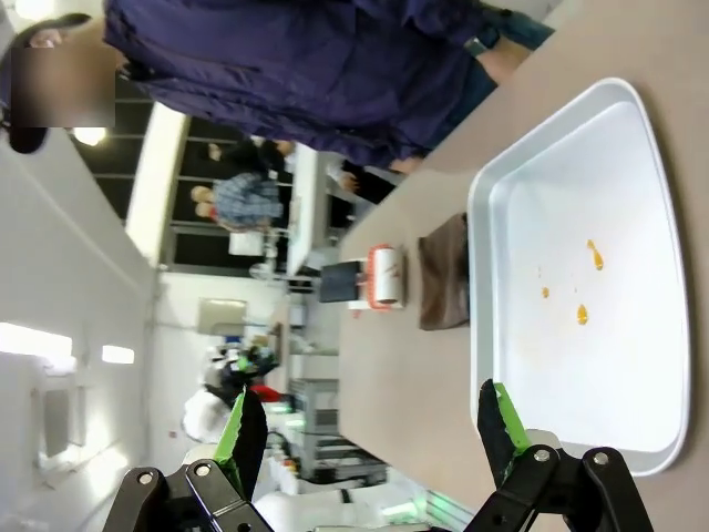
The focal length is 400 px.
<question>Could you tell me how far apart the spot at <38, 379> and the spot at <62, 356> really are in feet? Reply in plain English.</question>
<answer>It's about 1.5 feet.</answer>
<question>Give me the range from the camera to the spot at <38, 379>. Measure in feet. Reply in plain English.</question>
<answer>Roughly 7.0 feet from the viewpoint.</answer>
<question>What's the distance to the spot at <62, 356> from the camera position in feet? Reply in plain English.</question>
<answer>8.3 feet from the camera.</answer>
